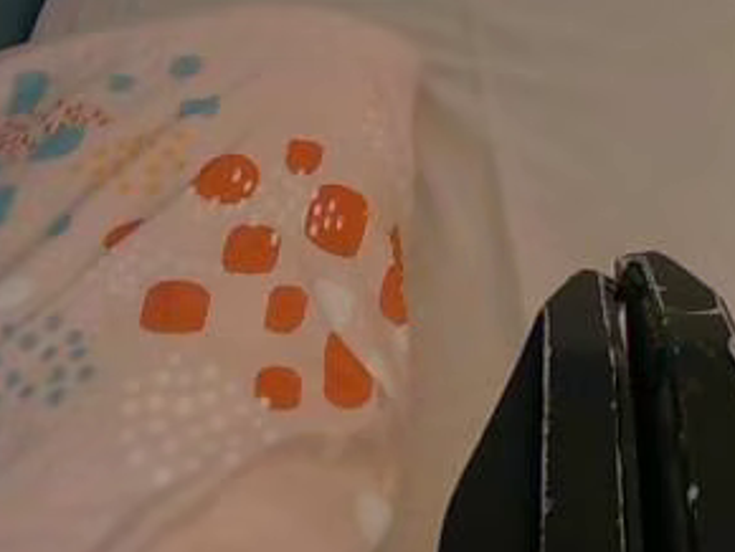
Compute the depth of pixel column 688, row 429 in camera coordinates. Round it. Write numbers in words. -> Three inches.
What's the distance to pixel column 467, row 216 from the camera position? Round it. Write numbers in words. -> Twenty-five inches.
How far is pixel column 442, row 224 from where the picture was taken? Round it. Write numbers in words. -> Twenty-five inches.
